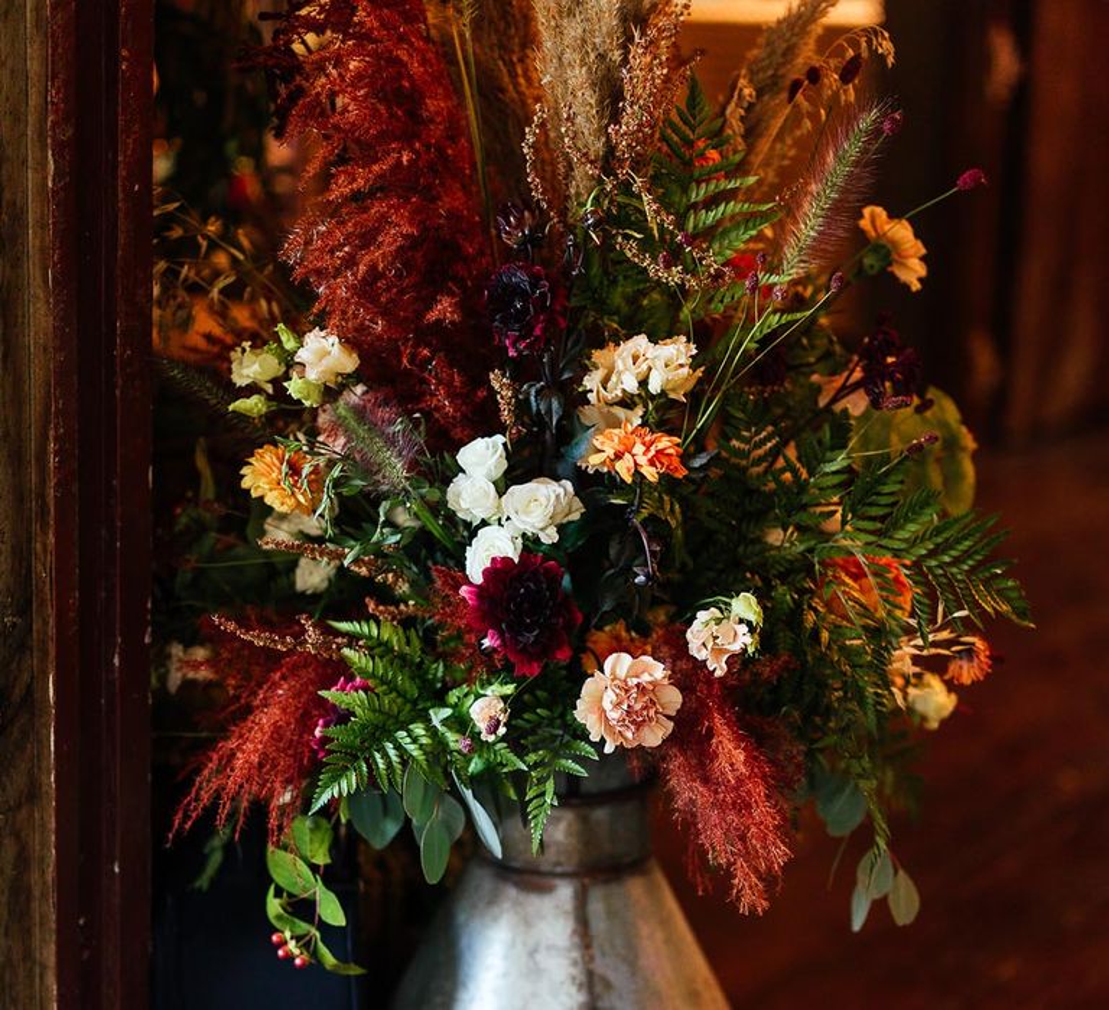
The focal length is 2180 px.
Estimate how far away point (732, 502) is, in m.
1.567
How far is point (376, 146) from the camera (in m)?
1.483
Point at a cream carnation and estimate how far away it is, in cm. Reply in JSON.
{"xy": [628, 703], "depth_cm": 142.7}
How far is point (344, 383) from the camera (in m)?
1.522
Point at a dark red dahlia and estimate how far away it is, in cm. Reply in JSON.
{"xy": [523, 612], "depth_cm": 142.4}
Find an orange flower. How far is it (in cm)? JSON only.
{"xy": [637, 453], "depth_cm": 142.1}
